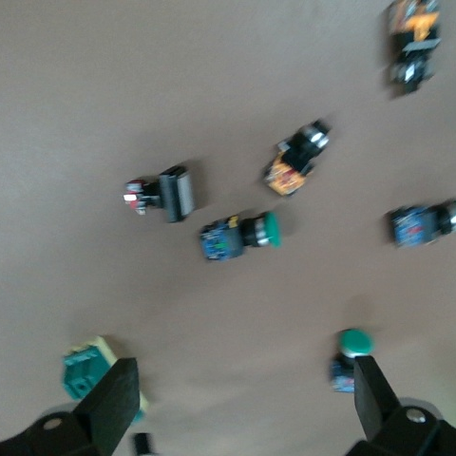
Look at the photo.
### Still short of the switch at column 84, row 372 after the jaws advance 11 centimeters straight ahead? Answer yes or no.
yes

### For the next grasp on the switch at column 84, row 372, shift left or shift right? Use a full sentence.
For alignment with the switch at column 84, row 372, the direction of travel is left.

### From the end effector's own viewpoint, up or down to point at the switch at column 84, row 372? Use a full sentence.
In my own camera frame, to point at the switch at column 84, row 372 I have to go down.

